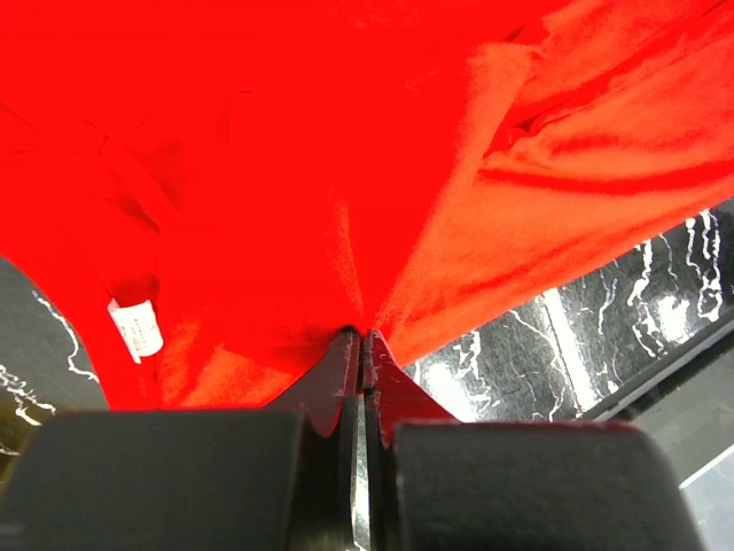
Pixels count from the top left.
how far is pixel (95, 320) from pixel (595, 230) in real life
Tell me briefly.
About 286 mm apart.
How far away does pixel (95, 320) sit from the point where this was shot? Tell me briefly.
206 mm or so.
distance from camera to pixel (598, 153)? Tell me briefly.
Maybe 262 mm.
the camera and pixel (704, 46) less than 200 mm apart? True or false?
False
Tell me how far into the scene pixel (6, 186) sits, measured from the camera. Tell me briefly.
It's about 182 mm away.
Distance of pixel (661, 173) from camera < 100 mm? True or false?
False
